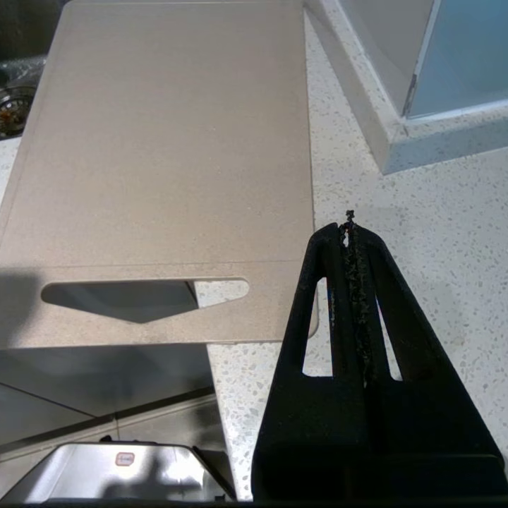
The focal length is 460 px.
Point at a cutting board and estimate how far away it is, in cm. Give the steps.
Location: (160, 189)
Edges: (10, 174), (310, 174)
Apparent size = 310 − 10 = 300 px
Real size ≈ 24.6 cm
Depth = focal length × real size / apparent size = 460 × 24.6 / 300 = 37.7 cm
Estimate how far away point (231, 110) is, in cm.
41.0
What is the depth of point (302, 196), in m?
0.369
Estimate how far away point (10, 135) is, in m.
0.675
